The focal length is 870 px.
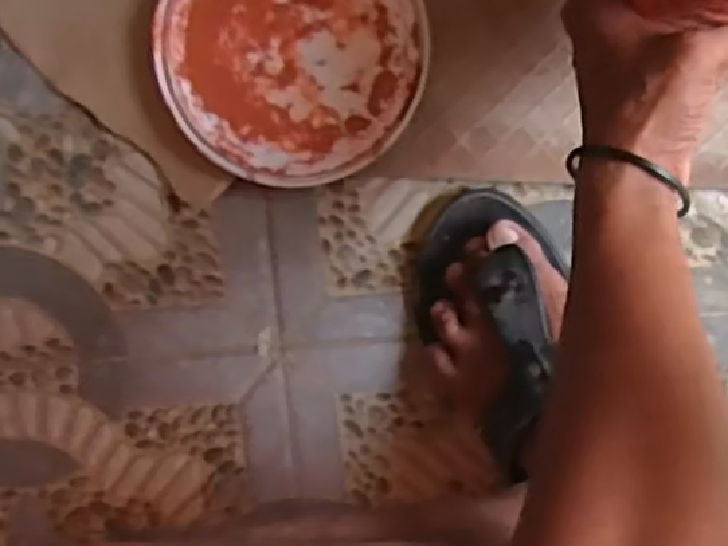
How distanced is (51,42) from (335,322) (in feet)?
0.870

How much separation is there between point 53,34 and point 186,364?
237mm

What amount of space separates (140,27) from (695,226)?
0.391 metres

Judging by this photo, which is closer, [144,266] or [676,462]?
[676,462]

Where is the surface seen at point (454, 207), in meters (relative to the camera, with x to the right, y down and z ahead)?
(0.062, -0.044, 0.588)

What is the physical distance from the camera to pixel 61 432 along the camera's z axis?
2.120ft

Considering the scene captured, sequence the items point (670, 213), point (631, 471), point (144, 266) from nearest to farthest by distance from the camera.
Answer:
point (631, 471)
point (670, 213)
point (144, 266)

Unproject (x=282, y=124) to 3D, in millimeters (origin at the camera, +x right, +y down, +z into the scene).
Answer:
(-52, -98, 590)

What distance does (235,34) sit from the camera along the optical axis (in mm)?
588

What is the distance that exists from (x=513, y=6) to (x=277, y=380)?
30.1 centimetres

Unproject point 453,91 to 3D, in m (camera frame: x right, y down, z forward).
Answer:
(0.060, -0.120, 0.581)

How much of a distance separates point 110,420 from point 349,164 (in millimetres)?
254

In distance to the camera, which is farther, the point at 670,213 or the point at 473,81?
the point at 473,81

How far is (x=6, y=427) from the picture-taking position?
65.1 cm

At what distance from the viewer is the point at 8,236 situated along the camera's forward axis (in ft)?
2.098

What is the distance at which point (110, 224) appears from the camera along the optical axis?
2.068ft

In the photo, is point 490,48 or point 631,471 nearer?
point 631,471

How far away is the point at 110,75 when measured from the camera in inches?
23.93

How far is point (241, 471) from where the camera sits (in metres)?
0.633

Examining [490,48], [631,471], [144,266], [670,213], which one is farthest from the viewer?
[144,266]

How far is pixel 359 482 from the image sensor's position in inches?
24.32

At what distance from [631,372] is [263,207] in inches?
13.60

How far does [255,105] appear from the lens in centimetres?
59.2
